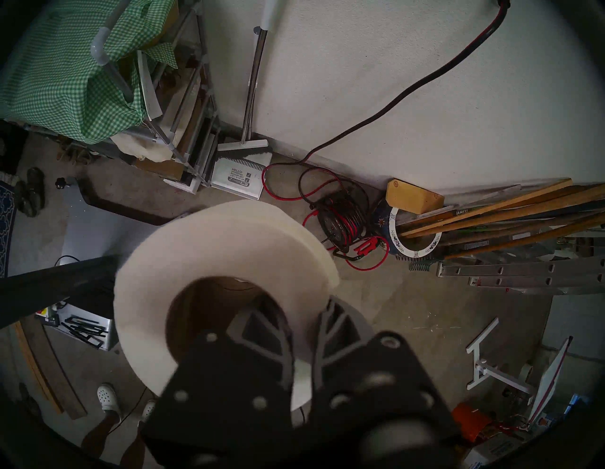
distance from camera to the dustpan at (242, 170):
1.22 metres.
the spot at pixel (271, 145) camera distance:
1.21 metres.
nearer of the spot at pixel (82, 311) and the spot at pixel (476, 275):
The spot at pixel (82, 311).
direct distance the spot at pixel (408, 331)–the spot at pixel (476, 275):
0.59 metres.
the spot at pixel (408, 331) depth:
1.53 metres.
